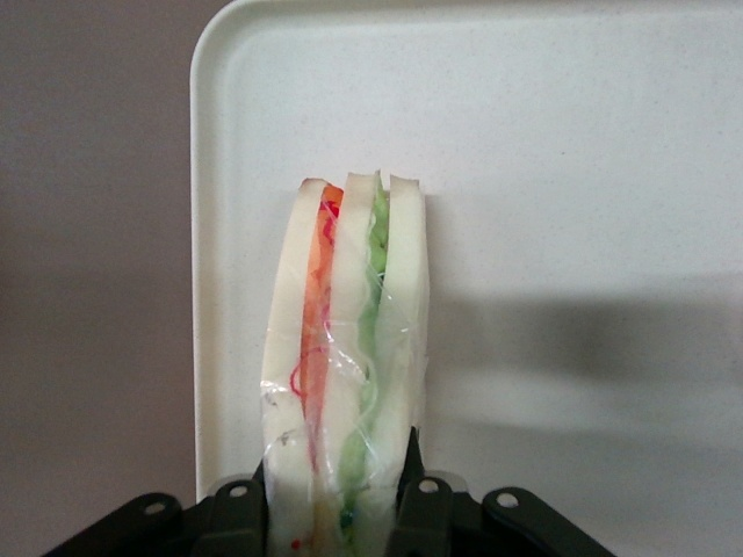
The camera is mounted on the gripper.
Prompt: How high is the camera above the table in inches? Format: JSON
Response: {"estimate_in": 7.7}

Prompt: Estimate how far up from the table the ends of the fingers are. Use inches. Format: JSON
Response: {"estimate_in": 1.8}

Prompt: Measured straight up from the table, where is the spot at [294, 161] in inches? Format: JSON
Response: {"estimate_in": 0.0}

